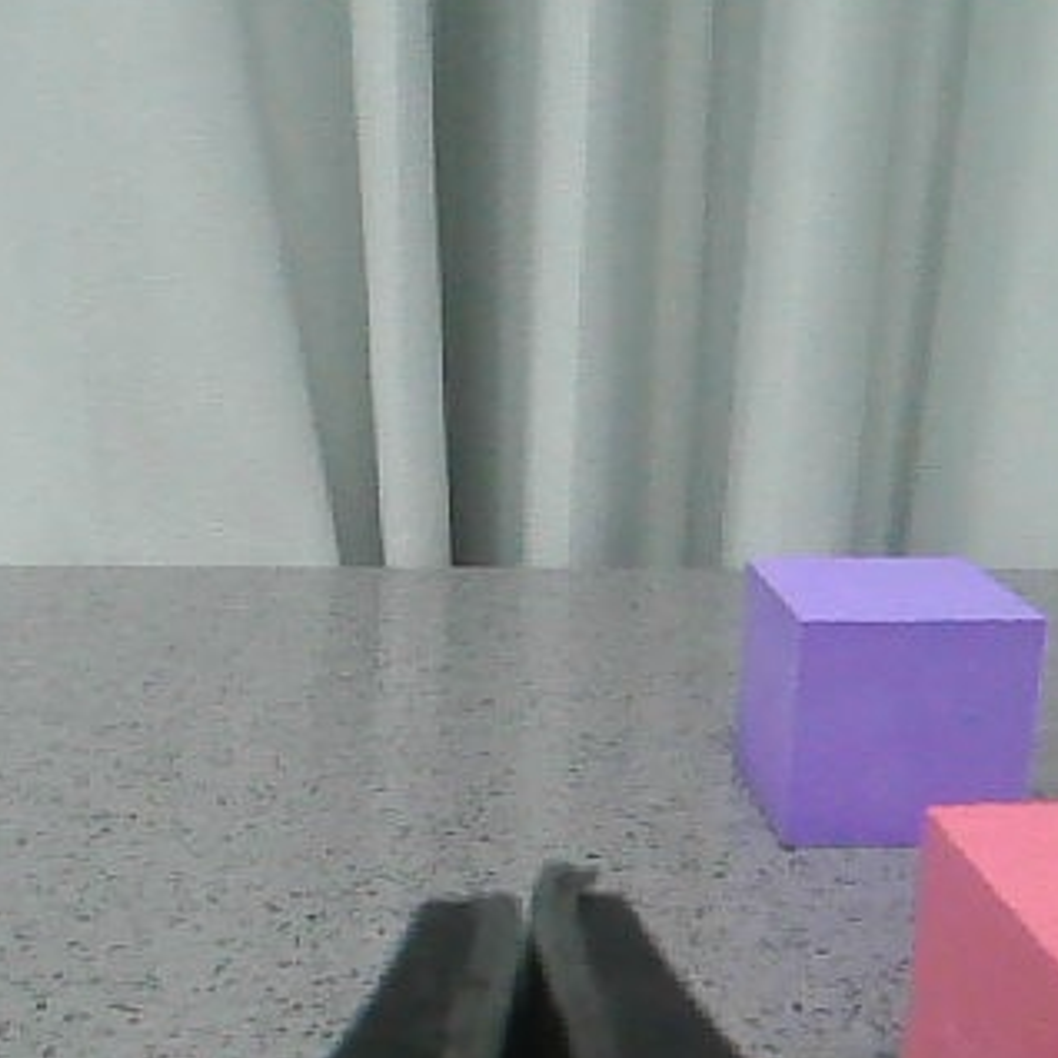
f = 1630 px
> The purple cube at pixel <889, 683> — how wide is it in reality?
7.9 cm
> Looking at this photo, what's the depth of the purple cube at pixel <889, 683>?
39.7 cm
